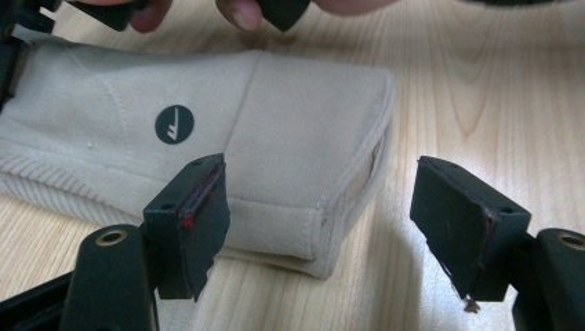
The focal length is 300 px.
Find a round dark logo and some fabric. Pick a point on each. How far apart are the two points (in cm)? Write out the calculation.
Round dark logo: at (175, 120), depth: about 12.6 cm
Fabric: at (287, 113), depth: about 12.8 cm
Difference in the image plane: about 4.7 cm
Depth difference = 12.8 - 12.6 = 0.2 cm
Distance = sqrt(difference in the image plane^2 + depth difference^2) = sqrt(4.7^2 + 0.2^2) = 4.7 cm
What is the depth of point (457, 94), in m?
0.144
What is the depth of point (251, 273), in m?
0.111
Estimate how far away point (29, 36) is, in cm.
13.9
